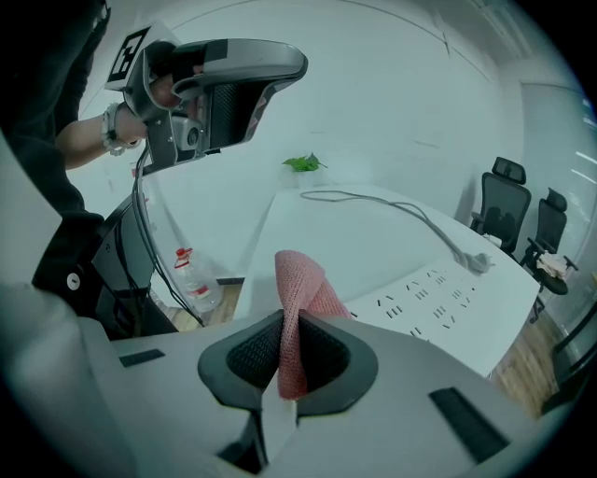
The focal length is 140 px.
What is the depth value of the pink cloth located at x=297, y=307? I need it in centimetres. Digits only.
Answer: 9.5
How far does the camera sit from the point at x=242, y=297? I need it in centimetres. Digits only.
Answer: 17.0
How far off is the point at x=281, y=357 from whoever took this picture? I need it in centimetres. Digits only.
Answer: 7.8
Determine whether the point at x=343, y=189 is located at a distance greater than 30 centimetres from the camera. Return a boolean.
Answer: true
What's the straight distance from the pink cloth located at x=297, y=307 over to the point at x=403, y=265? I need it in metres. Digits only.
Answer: 0.195
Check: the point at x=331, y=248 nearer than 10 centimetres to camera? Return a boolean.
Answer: false
